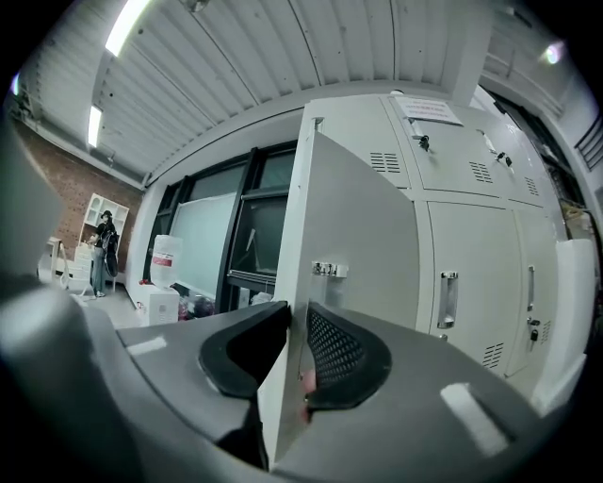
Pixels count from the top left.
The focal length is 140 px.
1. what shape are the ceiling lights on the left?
They're long, narrow strips.
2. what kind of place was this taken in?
It's an indoor room with a ribbed white ceiling and a brick wall at the far end.
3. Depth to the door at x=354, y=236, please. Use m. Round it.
0.13 m
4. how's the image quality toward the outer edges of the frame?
The edges are heavily distorted by the fisheye lens and fade to black in the corners.
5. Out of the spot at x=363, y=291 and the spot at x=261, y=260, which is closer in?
the spot at x=363, y=291
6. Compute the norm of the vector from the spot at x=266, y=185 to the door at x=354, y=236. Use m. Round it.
1.61 m
